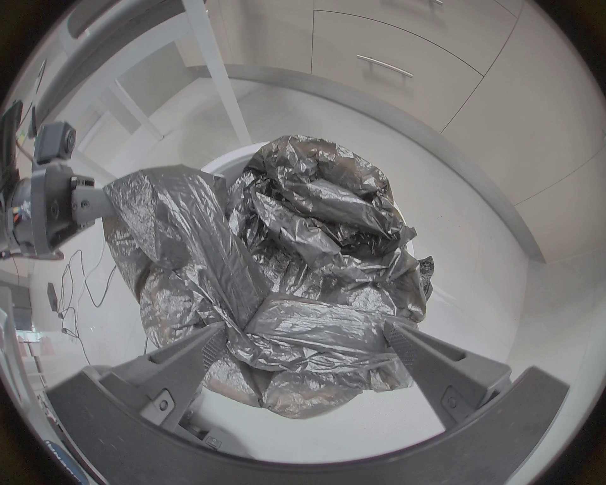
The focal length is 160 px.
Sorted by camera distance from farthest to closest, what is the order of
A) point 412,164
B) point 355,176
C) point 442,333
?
point 412,164 > point 442,333 > point 355,176

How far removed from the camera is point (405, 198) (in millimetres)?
407

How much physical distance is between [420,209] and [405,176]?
112mm

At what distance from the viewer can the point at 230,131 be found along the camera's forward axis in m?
0.467

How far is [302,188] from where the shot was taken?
0.124m

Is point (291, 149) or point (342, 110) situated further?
point (342, 110)

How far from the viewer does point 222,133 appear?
46.4cm

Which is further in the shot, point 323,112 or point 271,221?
point 323,112

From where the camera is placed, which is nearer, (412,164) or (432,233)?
(432,233)

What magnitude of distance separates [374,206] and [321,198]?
1.64 inches

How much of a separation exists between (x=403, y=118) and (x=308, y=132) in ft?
1.064

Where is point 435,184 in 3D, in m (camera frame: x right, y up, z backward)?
(0.426, 0.189, -0.421)

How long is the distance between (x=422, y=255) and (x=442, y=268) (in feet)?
0.258

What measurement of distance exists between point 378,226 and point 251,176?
128 mm

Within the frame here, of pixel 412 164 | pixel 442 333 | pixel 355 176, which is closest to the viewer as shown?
pixel 355 176

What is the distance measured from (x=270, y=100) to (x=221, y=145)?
28.5 cm

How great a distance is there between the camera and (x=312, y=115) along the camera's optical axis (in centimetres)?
48.2

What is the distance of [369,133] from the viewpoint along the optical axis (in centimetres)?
46.4

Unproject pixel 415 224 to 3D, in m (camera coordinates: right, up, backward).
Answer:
(0.306, 0.050, -0.389)

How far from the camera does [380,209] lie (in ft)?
0.391

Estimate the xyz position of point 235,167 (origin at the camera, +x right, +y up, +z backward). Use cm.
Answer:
(-6.7, 7.5, -14.7)

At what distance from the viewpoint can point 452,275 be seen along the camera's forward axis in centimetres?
35.6

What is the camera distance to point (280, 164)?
128 mm
